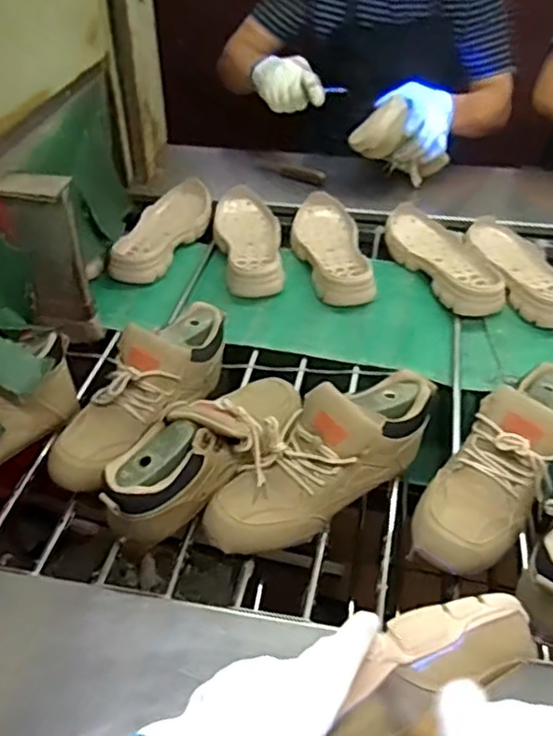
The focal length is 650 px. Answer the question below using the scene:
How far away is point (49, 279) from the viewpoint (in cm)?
86.9

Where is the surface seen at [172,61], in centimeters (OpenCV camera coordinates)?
(-21.2, -61.5, 139.4)

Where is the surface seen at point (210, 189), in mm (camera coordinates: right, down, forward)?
(-121, -318, 1218)

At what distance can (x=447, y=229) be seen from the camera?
1157 millimetres

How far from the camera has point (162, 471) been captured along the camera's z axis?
2.039ft

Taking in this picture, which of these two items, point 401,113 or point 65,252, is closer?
point 65,252

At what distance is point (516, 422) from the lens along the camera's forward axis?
2.203ft

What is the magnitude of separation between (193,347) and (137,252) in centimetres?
37.2

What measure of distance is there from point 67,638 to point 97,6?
938 millimetres

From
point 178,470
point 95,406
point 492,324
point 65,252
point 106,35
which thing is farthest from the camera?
point 106,35

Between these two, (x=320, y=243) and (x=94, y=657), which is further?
(x=320, y=243)

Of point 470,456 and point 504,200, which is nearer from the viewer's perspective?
point 470,456

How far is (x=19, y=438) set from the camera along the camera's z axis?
2.418 ft

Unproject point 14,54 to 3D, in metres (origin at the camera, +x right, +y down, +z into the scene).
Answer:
(-0.331, -0.390, 0.860)

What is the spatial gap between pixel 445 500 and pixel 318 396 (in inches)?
6.47

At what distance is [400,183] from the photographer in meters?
1.328

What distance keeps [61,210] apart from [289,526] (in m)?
0.474

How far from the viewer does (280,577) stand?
975 millimetres

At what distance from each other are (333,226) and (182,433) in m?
0.619

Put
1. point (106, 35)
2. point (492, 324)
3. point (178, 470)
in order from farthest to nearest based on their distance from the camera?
point (106, 35) → point (492, 324) → point (178, 470)

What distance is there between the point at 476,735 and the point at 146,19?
1.305 meters

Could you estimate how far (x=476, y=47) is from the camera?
1.429 metres

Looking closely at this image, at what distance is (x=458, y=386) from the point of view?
88.9 cm
